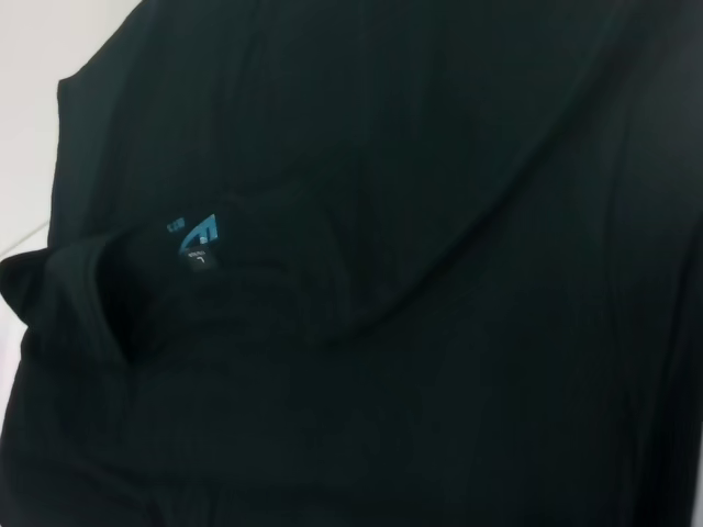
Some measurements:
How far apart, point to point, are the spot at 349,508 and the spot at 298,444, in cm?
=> Close to 4.0 cm.
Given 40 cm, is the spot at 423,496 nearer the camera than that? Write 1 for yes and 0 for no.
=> 1
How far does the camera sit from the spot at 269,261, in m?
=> Estimated at 0.336 m.
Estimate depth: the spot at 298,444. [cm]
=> Depth: 29.2 cm.
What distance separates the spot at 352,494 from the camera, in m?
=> Depth: 0.264 m.
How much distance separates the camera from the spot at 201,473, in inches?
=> I'd estimate 13.0 in.
